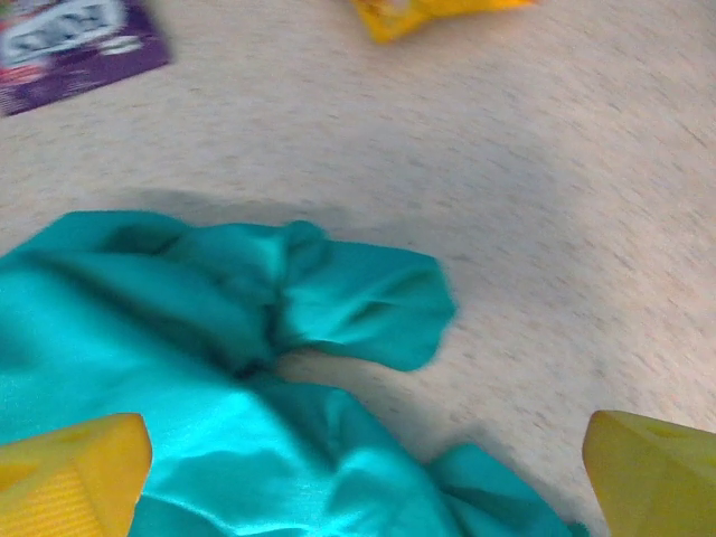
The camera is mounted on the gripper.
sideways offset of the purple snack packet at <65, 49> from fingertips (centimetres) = 22.6 to the left
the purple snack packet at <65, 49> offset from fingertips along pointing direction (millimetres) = 301
